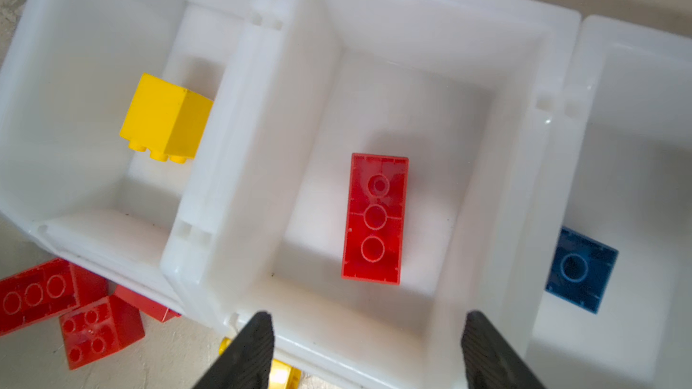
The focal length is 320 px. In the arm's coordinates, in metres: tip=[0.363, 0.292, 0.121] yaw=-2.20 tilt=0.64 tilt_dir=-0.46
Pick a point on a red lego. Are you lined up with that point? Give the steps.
Red lego: at (372, 256)
Where the gripper would land if lowered vertically: (387, 281)
Offset right in the picture ≈ -0.009 m
Offset up in the picture ≈ 0.012 m
Picture right, in the arm's axes = (cos(yaw), sin(yaw)) = (cos(-2.20), sin(-2.20)) = (-0.589, -0.808)
Picture up, in the arm's axes = (-sin(yaw), cos(yaw)) = (0.808, -0.589)
Move = offset right · picture right + offset up · picture up = -0.009 · (-0.589, -0.808) + 0.012 · (0.808, -0.589) = (0.015, 0.000) m
Target = tip + move = (0.363, 0.292) + (0.015, 0.000) = (0.378, 0.292) m
Length of the move = √(0.015² + 0.000²) = 0.015 m
Lined up (within 0.02 m)? 0.015 < 0.02, so yes
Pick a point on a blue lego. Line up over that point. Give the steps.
Blue lego: at (584, 259)
Where the gripper would land if lowered vertically: (387, 281)
Offset right in the picture ≈ 0.100 m
Offset up in the picture ≈ 0.012 m
Picture right, in the arm's axes = (cos(yaw), sin(yaw)) = (cos(-2.20), sin(-2.20)) = (-0.589, -0.808)
Picture up, in the arm's axes = (-sin(yaw), cos(yaw)) = (0.808, -0.589)
Move = offset right · picture right + offset up · picture up = 0.100 · (-0.589, -0.808) + 0.012 · (0.808, -0.589) = (-0.049, -0.088) m
Target = tip + move = (0.363, 0.292) + (-0.049, -0.088) = (0.314, 0.204) m
Length of the move = √((-0.049)² + (-0.088)²) = 0.101 m
Lined up already (within 0.02 m)? 0.101 ≥ 0.02, so no
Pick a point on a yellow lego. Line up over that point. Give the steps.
Yellow lego: at (169, 113)
Where the gripper would land if lowered vertically: (387, 281)
Offset right in the picture ≈ -0.129 m
Offset up in the picture ≈ 0.087 m
Picture right, in the arm's axes = (cos(yaw), sin(yaw)) = (cos(-2.20), sin(-2.20)) = (-0.589, -0.808)
Picture up, in the arm's axes = (-sin(yaw), cos(yaw)) = (0.808, -0.589)
Move = offset right · picture right + offset up · picture up = -0.129 · (-0.589, -0.808) + 0.087 · (0.808, -0.589) = (0.146, 0.053) m
Target = tip + move = (0.363, 0.292) + (0.146, 0.053) = (0.509, 0.345) m
Length of the move = √(0.146² + 0.053²) = 0.155 m
Lined up already (within 0.02 m)? 0.155 ≥ 0.02, so no
